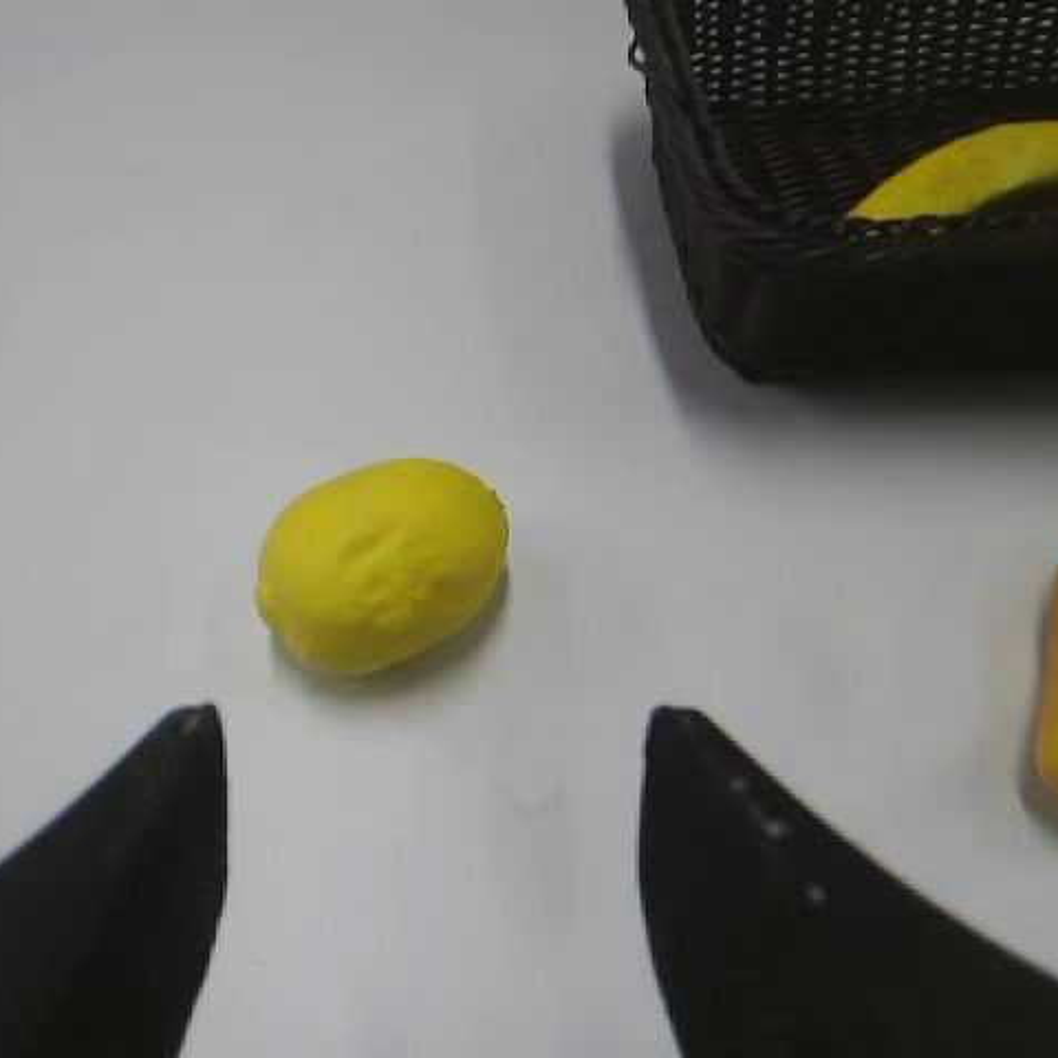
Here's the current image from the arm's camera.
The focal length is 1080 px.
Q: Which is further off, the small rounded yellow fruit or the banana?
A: banana
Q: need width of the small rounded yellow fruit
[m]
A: 0.084
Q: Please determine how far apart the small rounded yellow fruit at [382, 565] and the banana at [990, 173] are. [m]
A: 0.278
